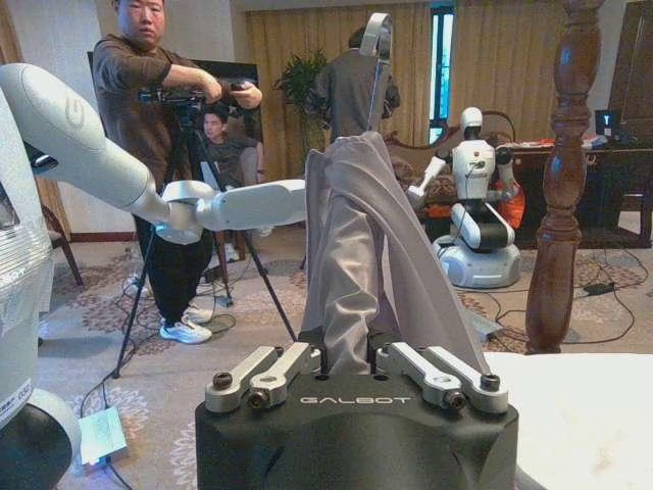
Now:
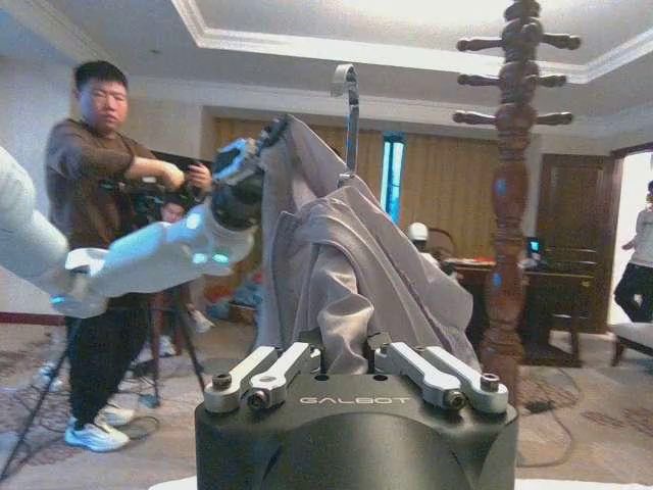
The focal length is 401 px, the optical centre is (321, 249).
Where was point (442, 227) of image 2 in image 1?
[499, 108]
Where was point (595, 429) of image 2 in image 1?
out of view
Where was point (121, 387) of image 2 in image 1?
[198, 291]
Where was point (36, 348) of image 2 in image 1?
[120, 262]
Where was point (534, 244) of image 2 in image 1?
[606, 118]
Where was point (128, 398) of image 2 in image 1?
[205, 300]
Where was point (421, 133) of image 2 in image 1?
[475, 0]
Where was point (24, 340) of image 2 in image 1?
[109, 255]
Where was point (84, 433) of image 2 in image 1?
[174, 329]
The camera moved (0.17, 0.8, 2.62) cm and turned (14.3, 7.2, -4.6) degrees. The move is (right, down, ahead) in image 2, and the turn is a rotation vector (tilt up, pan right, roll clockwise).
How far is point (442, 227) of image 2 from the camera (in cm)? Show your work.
Same point in image 1: (499, 108)
Lens distortion: small
Corrected for the turn = (499, 108) rotated by (-14.3, -7.2, 4.6) degrees = (440, 228)
Disparity in x = 440 - 442 = -2 px, too small to triangulate
Depth by eye ≈ 502.2 cm
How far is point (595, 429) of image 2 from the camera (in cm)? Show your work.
Same point in image 1: out of view, so can't triangulate
Depth by eye ≈ 230.2 cm
